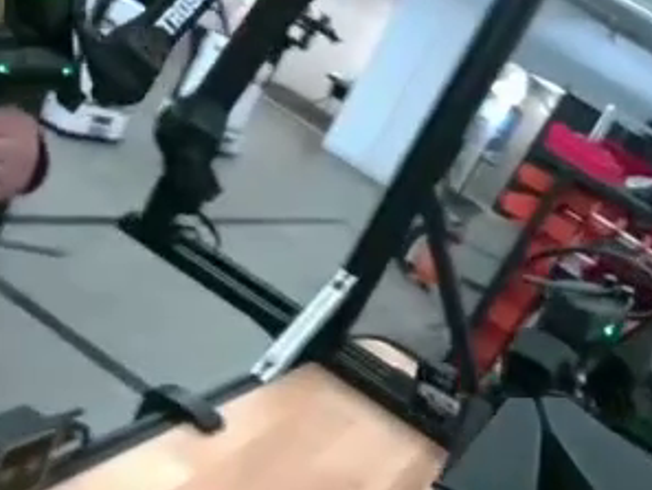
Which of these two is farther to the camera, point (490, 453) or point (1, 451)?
point (1, 451)

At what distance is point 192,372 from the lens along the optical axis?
2.18 m

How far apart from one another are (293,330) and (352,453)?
0.14m

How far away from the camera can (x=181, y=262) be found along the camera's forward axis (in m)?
0.84

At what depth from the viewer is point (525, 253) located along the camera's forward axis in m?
2.26

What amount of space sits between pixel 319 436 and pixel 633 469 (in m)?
0.58

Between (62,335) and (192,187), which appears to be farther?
(62,335)

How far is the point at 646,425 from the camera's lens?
0.58 m

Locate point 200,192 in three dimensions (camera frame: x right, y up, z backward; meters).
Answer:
(-0.131, 0.056, -0.827)

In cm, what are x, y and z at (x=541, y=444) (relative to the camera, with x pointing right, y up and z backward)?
(2.6, -2.4, -8.2)

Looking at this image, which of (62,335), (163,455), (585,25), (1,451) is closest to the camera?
(1,451)

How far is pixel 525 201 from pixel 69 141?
2.12m

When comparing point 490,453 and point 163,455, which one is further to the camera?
point 163,455

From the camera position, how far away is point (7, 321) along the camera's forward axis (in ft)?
6.63

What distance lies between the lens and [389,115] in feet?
13.30

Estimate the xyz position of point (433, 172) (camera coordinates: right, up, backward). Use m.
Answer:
(0.109, 0.072, -0.708)

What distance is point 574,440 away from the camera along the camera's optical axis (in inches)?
3.19

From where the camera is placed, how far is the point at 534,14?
2.201 ft

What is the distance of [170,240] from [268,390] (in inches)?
10.04

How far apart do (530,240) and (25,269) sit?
1.54 meters

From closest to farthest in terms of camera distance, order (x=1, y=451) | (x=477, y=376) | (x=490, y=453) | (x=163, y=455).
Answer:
(x=490, y=453) < (x=1, y=451) < (x=163, y=455) < (x=477, y=376)

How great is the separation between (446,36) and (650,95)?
3.811 ft

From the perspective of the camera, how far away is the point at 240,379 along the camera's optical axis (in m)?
0.67
